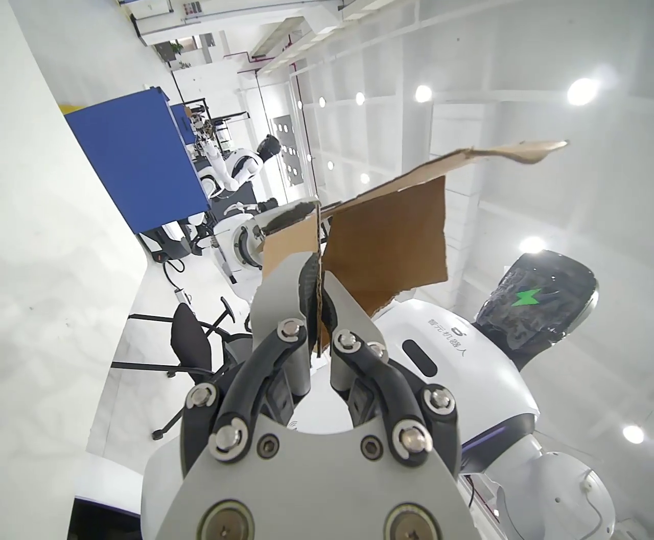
How do the point at (x=84, y=115) and the point at (x=60, y=202) compare, which is closer to the camera?
(A) the point at (x=60, y=202) (B) the point at (x=84, y=115)
-> (A)
How far does the camera sit from the point at (x=129, y=343)?
(A) 1.522 meters (B) 0.714 meters
-> (A)
The point at (x=367, y=169) — depth?
(A) 0.565 meters (B) 1.220 meters (C) 5.688 meters (D) 2.634 meters
-> (C)
Tell me how far it is between the point at (x=129, y=343) and the point at (x=482, y=124).
(A) 2.628 meters (B) 0.835 meters (C) 1.481 meters (D) 4.661 meters
-> (D)
which of the point at (x=278, y=417) and the point at (x=482, y=124) does the camera see from farther away
(A) the point at (x=278, y=417) (B) the point at (x=482, y=124)
-> (B)
